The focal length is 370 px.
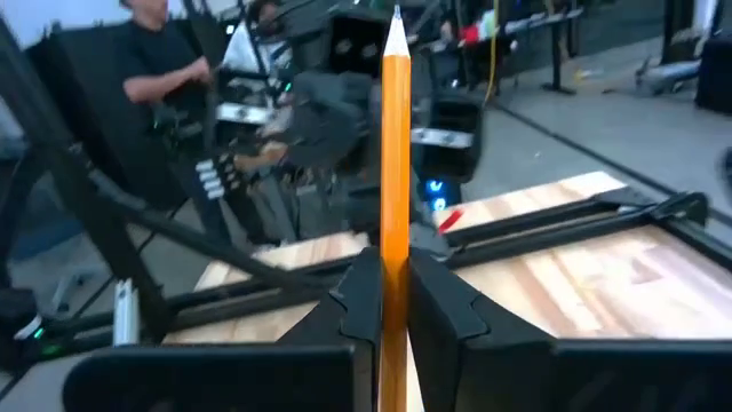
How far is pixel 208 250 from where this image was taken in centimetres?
49.9

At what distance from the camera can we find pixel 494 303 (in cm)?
7.2

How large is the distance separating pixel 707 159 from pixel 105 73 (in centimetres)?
434.9

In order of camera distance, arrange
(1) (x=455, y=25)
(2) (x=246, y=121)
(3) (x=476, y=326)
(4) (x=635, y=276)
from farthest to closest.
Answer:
(1) (x=455, y=25) > (4) (x=635, y=276) > (2) (x=246, y=121) > (3) (x=476, y=326)

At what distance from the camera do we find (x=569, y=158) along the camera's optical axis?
265.7 cm

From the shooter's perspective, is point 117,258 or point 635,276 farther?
point 117,258

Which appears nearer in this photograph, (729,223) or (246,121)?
(246,121)

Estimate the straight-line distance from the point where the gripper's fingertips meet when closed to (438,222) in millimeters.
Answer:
519

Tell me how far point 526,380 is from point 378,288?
0.125 ft

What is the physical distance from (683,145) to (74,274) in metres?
4.226

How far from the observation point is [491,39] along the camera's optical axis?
3.708m

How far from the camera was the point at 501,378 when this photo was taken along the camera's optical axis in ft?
0.164

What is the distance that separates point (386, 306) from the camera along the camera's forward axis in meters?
0.098

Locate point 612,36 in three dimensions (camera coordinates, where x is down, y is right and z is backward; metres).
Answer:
(-1.913, 2.843, -4.208)

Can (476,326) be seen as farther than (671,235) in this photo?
No

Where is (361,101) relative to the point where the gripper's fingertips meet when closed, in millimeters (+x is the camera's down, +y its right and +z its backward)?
(-78, -12, -108)

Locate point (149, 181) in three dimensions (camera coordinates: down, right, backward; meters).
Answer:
(-0.201, -1.958, -3.370)

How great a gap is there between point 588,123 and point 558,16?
4.912 feet

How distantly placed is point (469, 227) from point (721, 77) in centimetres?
336.2

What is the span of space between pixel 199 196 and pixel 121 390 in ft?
5.739

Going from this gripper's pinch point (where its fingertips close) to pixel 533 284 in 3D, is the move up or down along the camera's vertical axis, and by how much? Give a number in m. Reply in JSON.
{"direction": "down", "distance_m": 0.082}

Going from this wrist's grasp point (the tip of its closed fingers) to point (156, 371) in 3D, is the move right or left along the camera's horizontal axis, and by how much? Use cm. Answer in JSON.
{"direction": "left", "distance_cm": 2.9}

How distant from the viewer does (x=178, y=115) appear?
55.60 inches

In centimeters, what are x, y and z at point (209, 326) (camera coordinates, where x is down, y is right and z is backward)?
(18.2, -22.7, -54.5)

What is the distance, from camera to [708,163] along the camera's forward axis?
2.158m

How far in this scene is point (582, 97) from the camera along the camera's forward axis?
3702 mm

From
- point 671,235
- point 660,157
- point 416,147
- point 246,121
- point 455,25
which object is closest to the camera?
point 246,121
